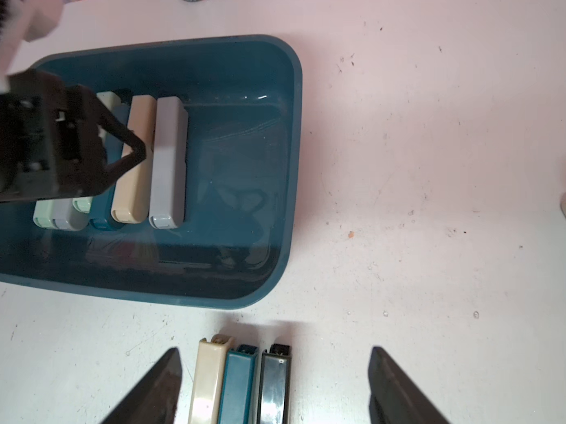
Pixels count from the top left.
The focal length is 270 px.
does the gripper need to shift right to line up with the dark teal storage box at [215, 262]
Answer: Nope.
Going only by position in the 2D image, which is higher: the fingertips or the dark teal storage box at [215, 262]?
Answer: The dark teal storage box at [215, 262].
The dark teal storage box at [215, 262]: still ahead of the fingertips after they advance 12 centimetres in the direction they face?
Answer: Yep.
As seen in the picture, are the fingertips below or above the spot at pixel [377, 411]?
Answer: Above.
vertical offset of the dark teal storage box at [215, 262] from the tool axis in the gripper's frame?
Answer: 9.9 centimetres down.
